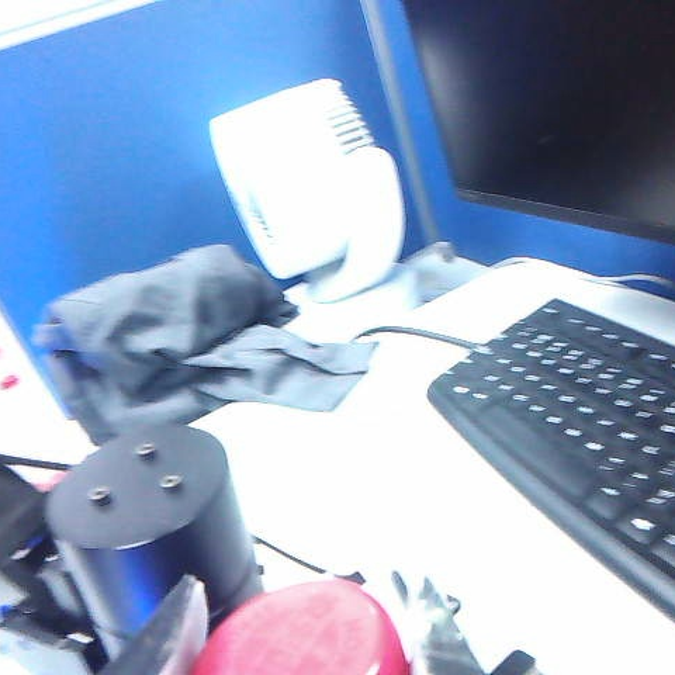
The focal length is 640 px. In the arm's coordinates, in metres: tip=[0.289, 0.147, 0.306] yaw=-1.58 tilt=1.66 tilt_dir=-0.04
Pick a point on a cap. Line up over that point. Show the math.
Cap: at (308, 637)
Where the gripper would land: (305, 584)
Offset right in the picture ≈ 0.002 m
Offset up in the picture ≈ -0.010 m
Picture right, in the arm's axes = (cos(yaw), sin(yaw)) = (cos(-1.58), sin(-1.58)) = (-0.009, -1.000)
Picture up, in the arm's axes = (-sin(yaw), cos(yaw)) = (1.000, -0.009)
Move = offset right × picture right + offset up × picture up = 0.002 × (-0.009, -1.000) + (-0.010) × (1.000, -0.009) = (-0.010, -0.002) m
New position = tip + move = (0.289, 0.147) + (-0.010, -0.002) = (0.279, 0.145) m
Distance to move = √((-0.010)² + (-0.002)²) = 0.010 m
Lined up to begin with (within 0.02 m)? 0.010 < 0.02, so yes
